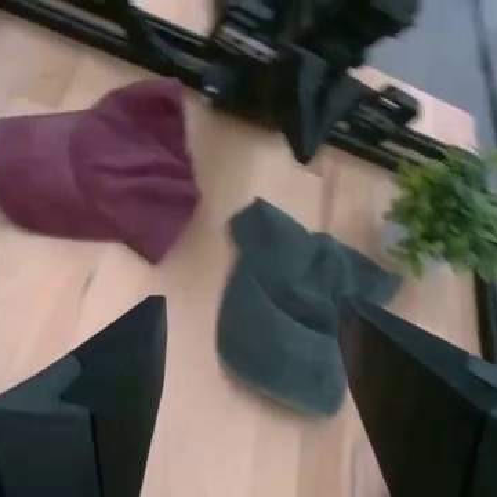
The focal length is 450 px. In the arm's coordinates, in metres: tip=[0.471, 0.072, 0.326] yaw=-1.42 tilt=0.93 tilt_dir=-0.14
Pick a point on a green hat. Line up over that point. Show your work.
Green hat: at (294, 311)
Spot straight below the gripper: (79, 449)
Error right in the image: about 0.182 m
Error up in the image: about 0.127 m
Image right, in the arm's axes = (cos(yaw), sin(yaw)) = (cos(-1.42), sin(-1.42)) = (0.150, -0.989)
Image up, in the arm's axes = (-sin(yaw), cos(yaw)) = (0.989, 0.150)
Move = error right * image right + error up * image up = 0.182 * (0.150, -0.989) + 0.127 * (0.989, 0.150) = (0.153, -0.161) m
Target = tip + move = (0.471, 0.072) + (0.153, -0.161) = (0.624, -0.089) m
Length of the move = sqrt(0.153^2 + (-0.161)^2) = 0.222 m
Lined up before the move (within 0.02 m)? 0.222 >= 0.02, so no
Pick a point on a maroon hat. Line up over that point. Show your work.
Maroon hat: at (95, 171)
Spot straight below the gripper: (79, 449)
Error right in the image: about -0.027 m (measured parallel to the ground, though from here the point appears right of the landing spot)
Error up in the image: about 0.235 m
Image right, in the arm's axes = (cos(yaw), sin(yaw)) = (cos(-1.42), sin(-1.42)) = (0.150, -0.989)
Image up, in the arm's axes = (-sin(yaw), cos(yaw)) = (0.989, 0.150)
Move = error right * image right + error up * image up = -0.027 * (0.150, -0.989) + 0.235 * (0.989, 0.150) = (0.228, 0.062) m
Target = tip + move = (0.471, 0.072) + (0.228, 0.062) = (0.699, 0.134) m
Length of the move = sqrt(0.228^2 + 0.062^2) = 0.236 m
Lined up before the move (within 0.02 m)? 0.236 >= 0.02, so no
